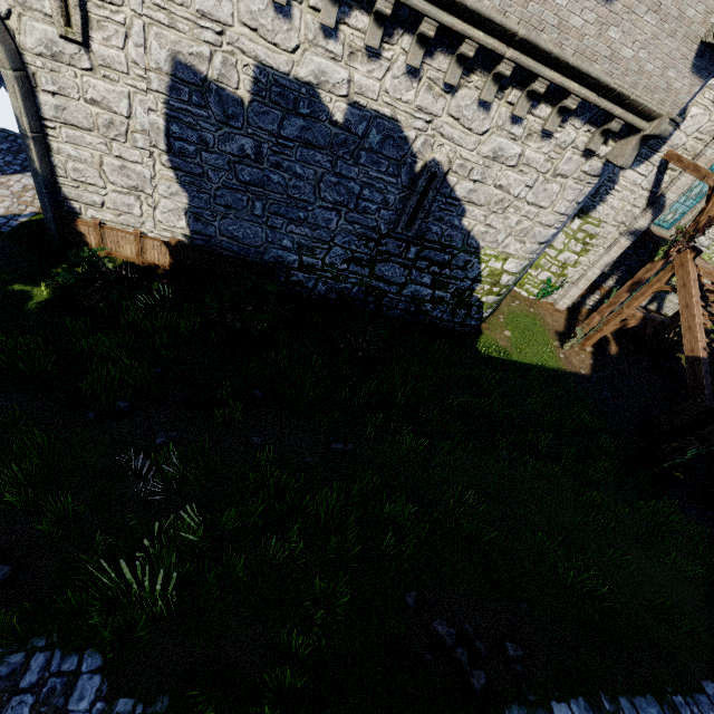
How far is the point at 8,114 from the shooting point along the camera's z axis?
44.0 feet

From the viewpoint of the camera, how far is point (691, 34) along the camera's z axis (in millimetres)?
7797

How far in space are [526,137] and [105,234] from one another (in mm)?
12029

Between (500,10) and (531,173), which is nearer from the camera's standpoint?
(500,10)

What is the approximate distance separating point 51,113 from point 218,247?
4522 millimetres

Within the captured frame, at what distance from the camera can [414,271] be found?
40.9 feet

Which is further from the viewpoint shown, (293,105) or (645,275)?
(645,275)

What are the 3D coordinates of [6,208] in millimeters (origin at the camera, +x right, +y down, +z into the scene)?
(-10488, -4452, 10672)

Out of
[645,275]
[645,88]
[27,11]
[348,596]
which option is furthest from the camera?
[645,275]

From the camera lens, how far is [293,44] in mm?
7703

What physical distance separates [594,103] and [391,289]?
725 cm

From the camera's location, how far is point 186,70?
25.9 feet

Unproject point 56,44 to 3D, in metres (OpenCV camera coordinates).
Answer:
(-6.20, -6.45, 7.36)

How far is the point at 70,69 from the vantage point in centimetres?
768

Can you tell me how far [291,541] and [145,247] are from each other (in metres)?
9.45

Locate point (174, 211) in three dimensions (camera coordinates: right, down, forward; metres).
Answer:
(-5.19, -4.15, 10.16)

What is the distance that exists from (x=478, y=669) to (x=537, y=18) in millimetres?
11849

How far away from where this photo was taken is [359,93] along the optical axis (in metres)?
8.46

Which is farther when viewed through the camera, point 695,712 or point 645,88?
point 645,88

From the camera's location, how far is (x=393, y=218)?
429 inches

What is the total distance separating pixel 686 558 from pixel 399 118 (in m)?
13.7

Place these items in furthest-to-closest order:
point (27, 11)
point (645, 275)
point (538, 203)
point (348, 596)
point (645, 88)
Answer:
point (645, 275), point (538, 203), point (645, 88), point (27, 11), point (348, 596)

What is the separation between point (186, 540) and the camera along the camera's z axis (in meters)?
5.81
